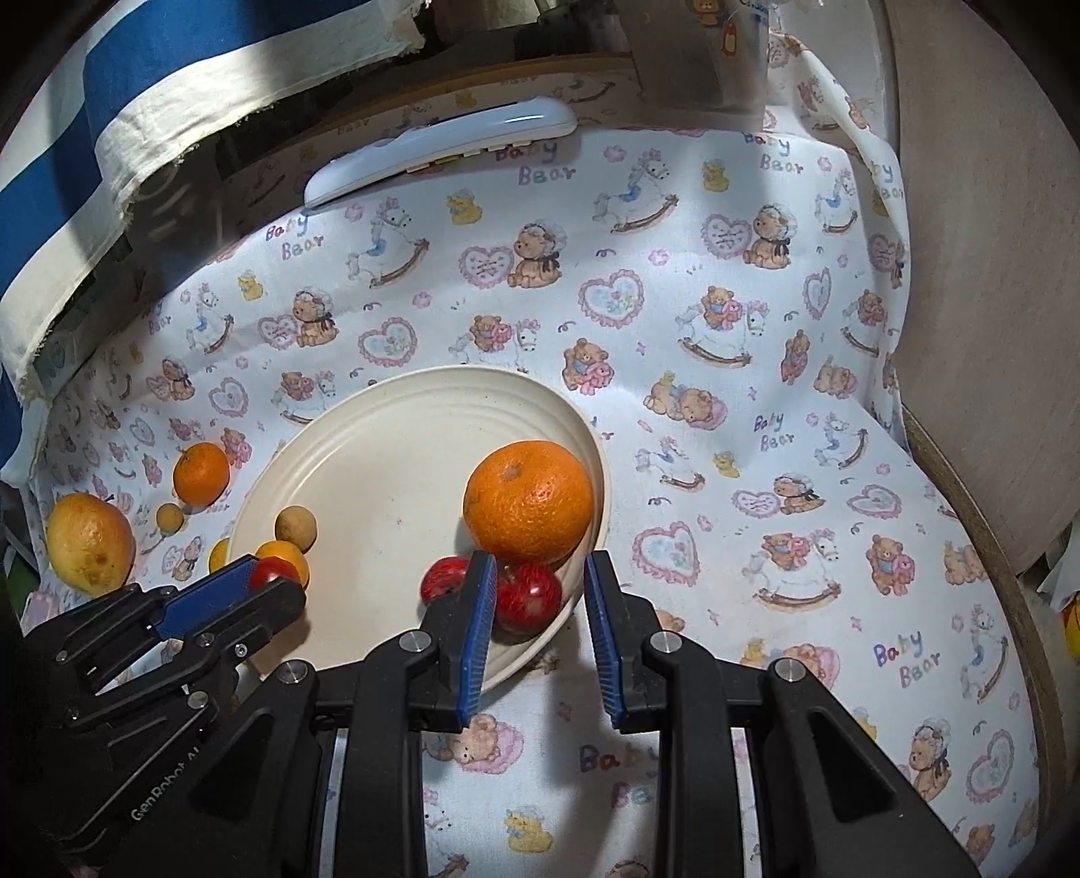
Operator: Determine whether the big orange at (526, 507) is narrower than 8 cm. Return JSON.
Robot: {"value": true}
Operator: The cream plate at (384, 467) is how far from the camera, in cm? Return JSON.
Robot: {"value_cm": 21.6}
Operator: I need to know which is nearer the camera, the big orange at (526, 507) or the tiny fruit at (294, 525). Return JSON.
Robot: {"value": "big orange"}
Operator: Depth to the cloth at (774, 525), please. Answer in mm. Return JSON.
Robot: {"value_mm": 180}
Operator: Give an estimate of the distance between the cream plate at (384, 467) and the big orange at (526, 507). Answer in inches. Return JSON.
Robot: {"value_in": 4.4}
